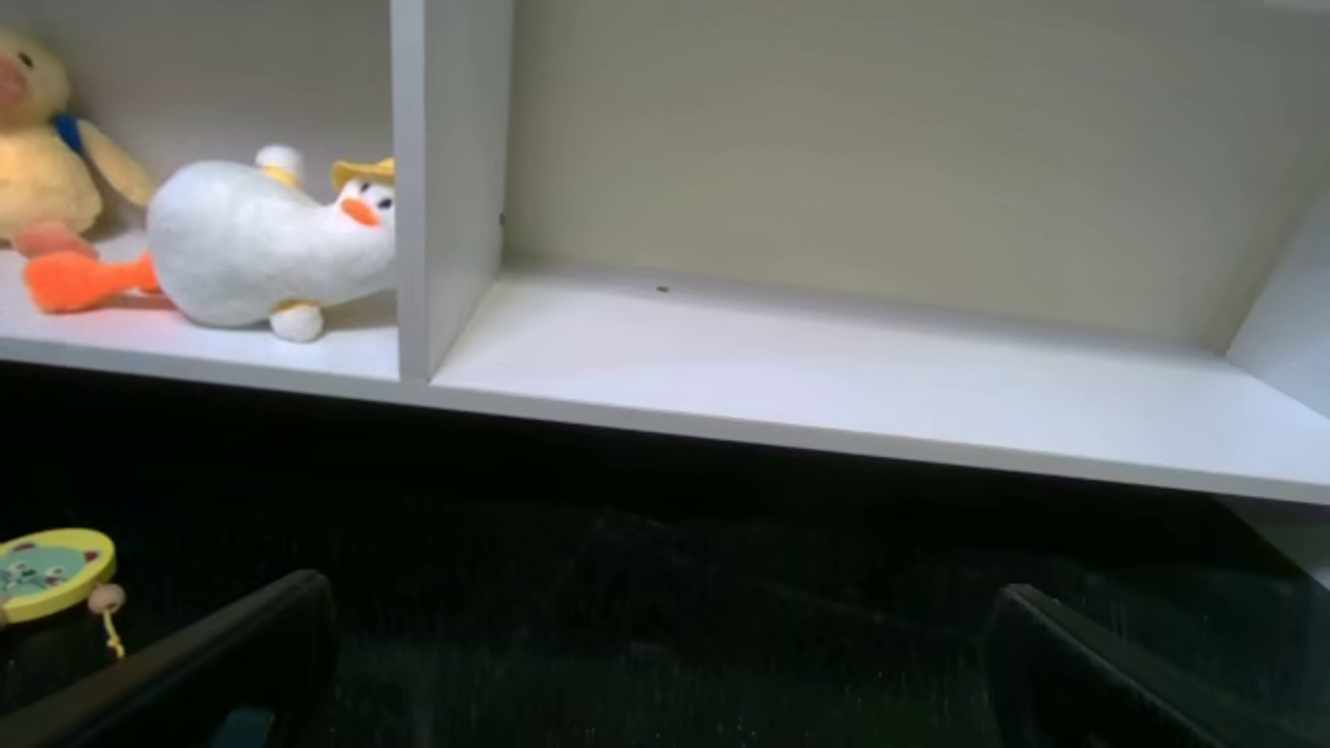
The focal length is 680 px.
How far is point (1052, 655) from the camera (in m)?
0.08
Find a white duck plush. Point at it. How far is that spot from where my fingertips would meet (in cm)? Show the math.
Where the fingertips would meet: pixel (663, 589), depth ≈ 9.9 cm
White duck plush: pixel (260, 256), depth ≈ 29.5 cm
Forward = object depth - fingertip depth = 29.5 - 9.9 = 19.6 cm
Right of the fingertips ≈ -17.5 cm
Down from the fingertips ≈ -8.5 cm
Total distance = √(forward² + right² + down²) = √(19.6² + (-17.5)² + (-8.5)²) = 27.6 cm
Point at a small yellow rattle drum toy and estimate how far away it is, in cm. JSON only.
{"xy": [57, 564], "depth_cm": 28.4}
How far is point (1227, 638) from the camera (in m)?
0.35
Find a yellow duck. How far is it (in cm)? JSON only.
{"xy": [48, 142], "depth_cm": 36.2}
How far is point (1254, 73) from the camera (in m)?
0.42
